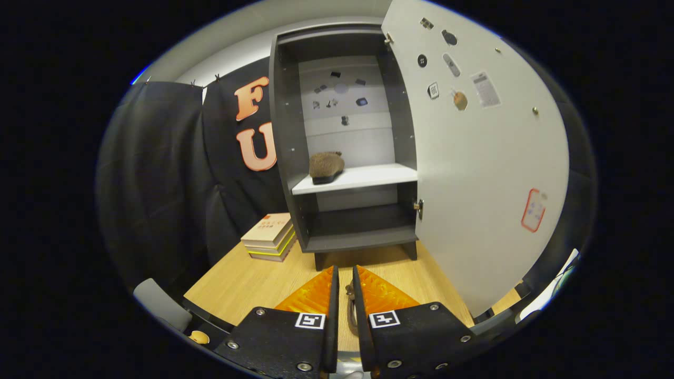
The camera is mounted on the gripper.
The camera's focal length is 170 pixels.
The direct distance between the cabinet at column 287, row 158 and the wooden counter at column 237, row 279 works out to 48.9 centimetres.
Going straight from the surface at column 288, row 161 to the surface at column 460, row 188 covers 37.6 centimetres.
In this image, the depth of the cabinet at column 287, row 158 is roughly 40.0 centimetres.
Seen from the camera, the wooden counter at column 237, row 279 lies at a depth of 44.4 centimetres.
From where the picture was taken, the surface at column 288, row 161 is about 40.6 centimetres away.
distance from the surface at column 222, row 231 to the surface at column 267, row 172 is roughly 54.2 centimetres
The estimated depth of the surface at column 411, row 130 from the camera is 41.5 centimetres.
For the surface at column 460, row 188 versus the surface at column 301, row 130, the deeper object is the surface at column 301, row 130.
